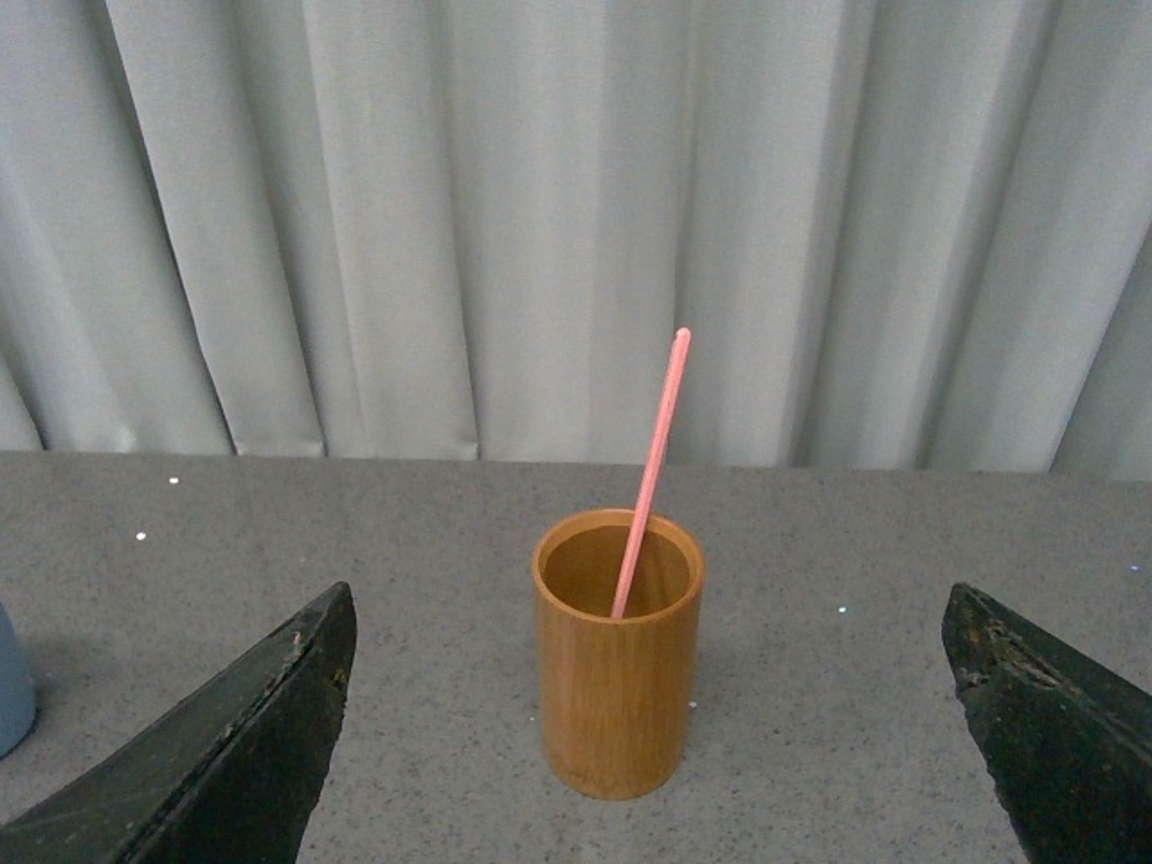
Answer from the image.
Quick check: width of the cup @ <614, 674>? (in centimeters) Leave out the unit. 7.4
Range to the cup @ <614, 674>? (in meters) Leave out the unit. 0.323
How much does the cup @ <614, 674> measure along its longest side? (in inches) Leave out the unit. 5.8
